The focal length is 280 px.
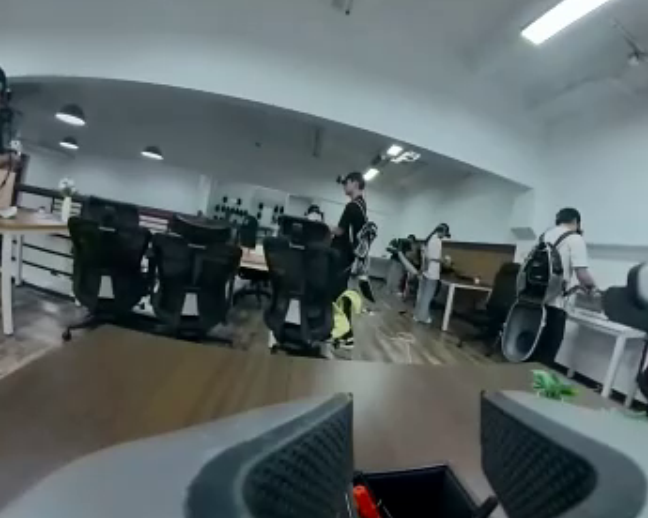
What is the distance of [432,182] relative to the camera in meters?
4.640

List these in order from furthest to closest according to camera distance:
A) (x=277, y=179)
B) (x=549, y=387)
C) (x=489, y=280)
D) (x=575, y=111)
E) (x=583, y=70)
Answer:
(x=277, y=179) > (x=489, y=280) > (x=575, y=111) > (x=583, y=70) > (x=549, y=387)

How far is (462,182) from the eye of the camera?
14.430 feet

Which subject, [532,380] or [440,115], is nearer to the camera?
[532,380]

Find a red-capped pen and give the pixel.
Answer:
[370, 513]

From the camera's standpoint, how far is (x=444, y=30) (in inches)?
90.02

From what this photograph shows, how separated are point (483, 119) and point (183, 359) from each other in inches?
133.78

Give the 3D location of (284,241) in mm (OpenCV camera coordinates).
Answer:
(-240, -107, 1774)

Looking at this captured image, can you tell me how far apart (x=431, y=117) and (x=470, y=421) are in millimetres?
2948

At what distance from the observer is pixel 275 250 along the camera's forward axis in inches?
72.23

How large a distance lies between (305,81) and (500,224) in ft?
10.831

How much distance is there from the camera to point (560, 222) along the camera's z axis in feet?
5.656

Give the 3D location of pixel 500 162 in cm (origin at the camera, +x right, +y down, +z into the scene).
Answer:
(195.2, -113.4, 267.4)

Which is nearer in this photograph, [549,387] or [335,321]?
[549,387]

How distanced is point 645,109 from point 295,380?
11.366 ft

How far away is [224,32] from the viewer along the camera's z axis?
8.108ft

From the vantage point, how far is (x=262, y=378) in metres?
0.566

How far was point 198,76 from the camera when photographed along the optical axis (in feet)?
8.252
